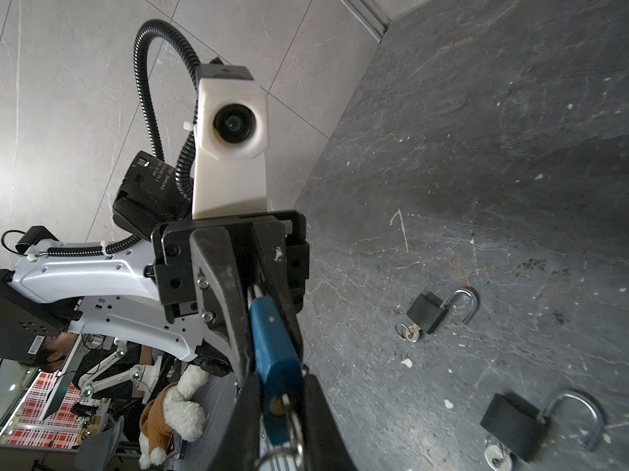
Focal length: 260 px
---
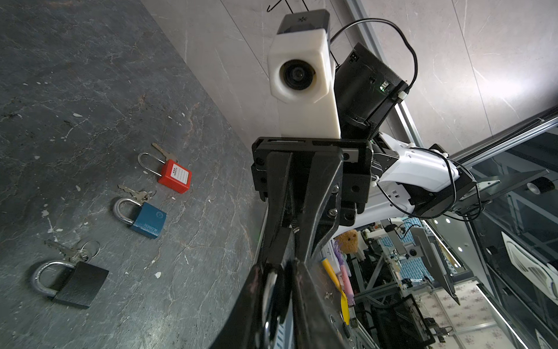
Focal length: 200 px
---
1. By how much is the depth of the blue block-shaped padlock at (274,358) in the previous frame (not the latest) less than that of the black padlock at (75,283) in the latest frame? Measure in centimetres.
9.9
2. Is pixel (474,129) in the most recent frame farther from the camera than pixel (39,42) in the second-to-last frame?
yep
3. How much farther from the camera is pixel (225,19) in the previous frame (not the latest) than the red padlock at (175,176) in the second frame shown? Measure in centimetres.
26.4
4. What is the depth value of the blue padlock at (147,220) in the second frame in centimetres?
26.1
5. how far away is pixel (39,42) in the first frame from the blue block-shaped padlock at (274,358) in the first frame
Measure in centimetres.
78.3
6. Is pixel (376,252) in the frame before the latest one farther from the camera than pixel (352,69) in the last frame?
yep
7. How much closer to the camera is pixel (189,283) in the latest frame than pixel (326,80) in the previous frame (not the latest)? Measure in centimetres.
44.3
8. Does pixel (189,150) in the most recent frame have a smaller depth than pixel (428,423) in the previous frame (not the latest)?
nope
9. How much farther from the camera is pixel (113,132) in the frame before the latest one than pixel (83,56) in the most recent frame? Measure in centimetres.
25.5
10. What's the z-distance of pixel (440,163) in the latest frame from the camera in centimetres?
33.4
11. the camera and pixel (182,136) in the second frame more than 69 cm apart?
nope
